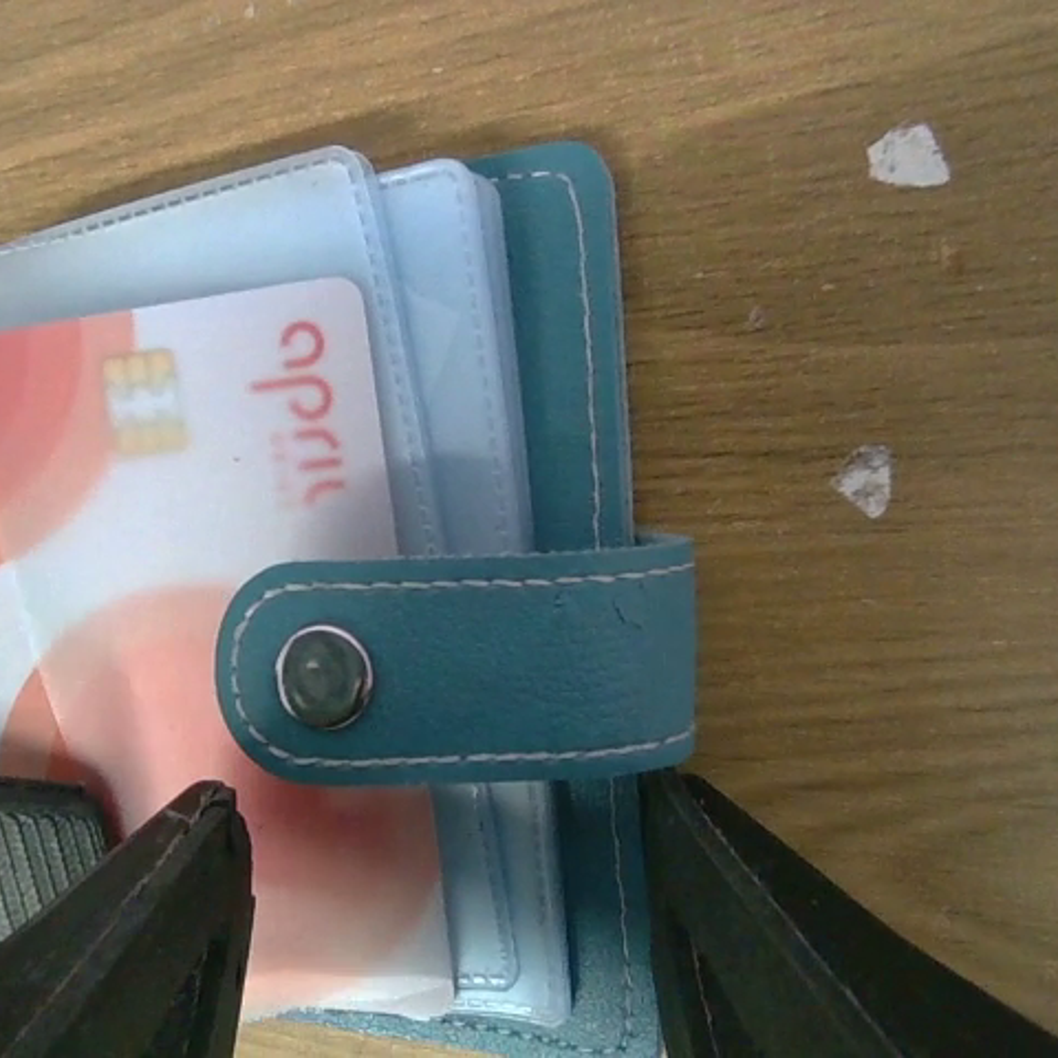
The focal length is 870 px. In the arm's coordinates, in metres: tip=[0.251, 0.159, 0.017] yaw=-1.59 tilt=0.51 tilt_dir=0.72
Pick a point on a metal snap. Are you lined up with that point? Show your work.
Metal snap: at (322, 662)
Spot straight below the gripper: (446, 829)
Gap right in the image ≈ -0.005 m
Gap up in the image ≈ 0.023 m
Image right, in the arm's axes = (cos(yaw), sin(yaw)) = (cos(-1.59), sin(-1.59)) = (-0.019, -1.000)
Image up, in the arm's axes = (-sin(yaw), cos(yaw)) = (1.000, -0.019)
Move = gap right * image right + gap up * image up = -0.005 * (-0.019, -1.000) + 0.023 * (1.000, -0.019) = (0.023, 0.005) m
Target = tip + move = (0.251, 0.159) + (0.023, 0.005) = (0.274, 0.164) m
Distance to move = sqrt(0.023^2 + 0.005^2) = 0.024 m
Lined up (within 0.02 m)? 0.024 >= 0.02, so no
